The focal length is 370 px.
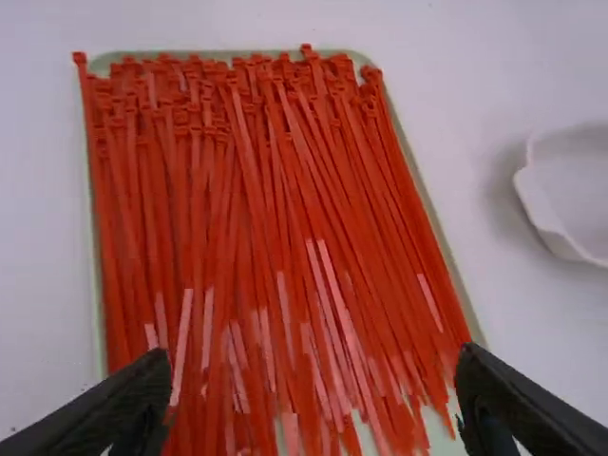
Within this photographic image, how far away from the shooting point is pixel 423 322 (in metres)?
0.276

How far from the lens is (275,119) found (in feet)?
0.984

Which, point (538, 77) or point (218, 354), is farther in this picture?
point (538, 77)

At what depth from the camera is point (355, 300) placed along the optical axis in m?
0.271

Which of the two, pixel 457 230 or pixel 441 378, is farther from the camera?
pixel 457 230

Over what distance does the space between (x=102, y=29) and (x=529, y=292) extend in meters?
0.437

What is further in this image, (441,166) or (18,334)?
(441,166)

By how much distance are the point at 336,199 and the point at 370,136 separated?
7.7 cm

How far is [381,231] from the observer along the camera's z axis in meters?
0.298

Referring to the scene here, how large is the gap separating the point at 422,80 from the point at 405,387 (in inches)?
11.97

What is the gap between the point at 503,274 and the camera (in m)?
0.321

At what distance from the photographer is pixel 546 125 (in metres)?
0.408

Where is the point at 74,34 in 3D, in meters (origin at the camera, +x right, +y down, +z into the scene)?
(-0.201, -0.167, 0.311)

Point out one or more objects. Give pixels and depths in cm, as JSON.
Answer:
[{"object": "pale green tray", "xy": [432, 257], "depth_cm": 30.0}, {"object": "white dish", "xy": [570, 199], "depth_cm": 37.0}]

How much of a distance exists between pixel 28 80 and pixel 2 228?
12.5 cm

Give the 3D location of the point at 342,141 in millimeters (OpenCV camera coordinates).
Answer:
(26, -79, 322)

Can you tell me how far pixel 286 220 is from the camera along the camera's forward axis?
279 mm

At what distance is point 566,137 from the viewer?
1.210 feet
